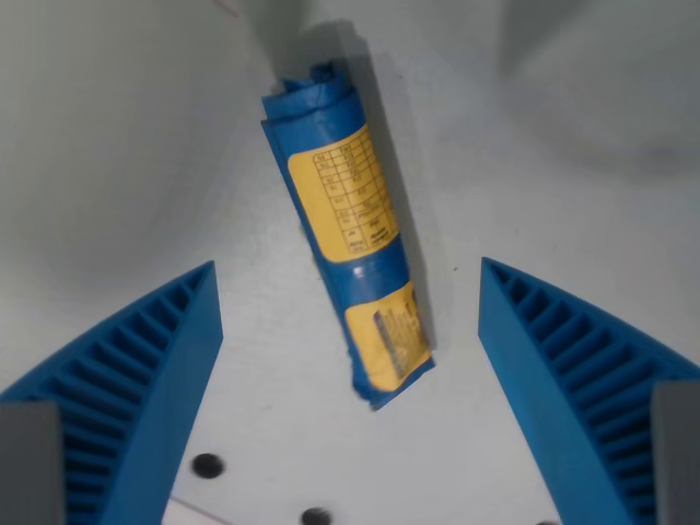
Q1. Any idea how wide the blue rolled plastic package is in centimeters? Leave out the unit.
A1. 3.7

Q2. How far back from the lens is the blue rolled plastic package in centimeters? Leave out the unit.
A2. 24.1

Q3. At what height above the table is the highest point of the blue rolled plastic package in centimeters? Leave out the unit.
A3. 2.8

